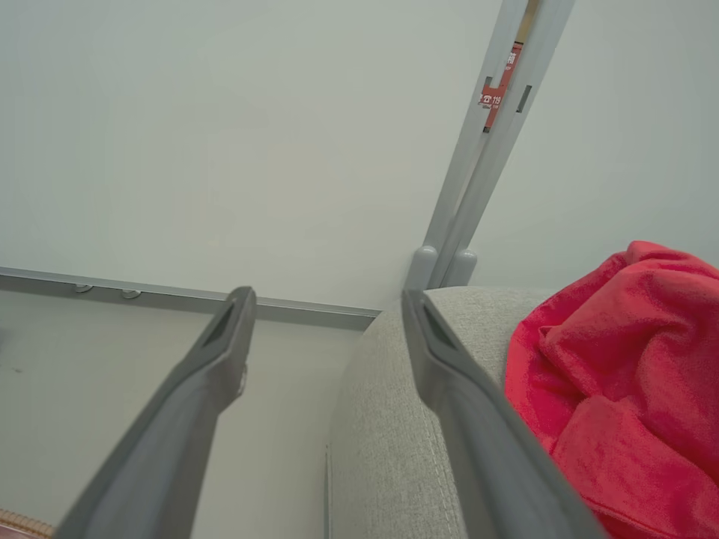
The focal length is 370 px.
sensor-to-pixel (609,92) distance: 51.9 centimetres
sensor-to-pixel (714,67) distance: 50.6 centimetres
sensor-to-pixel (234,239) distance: 60.9 centimetres
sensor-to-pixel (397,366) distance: 31.4 centimetres
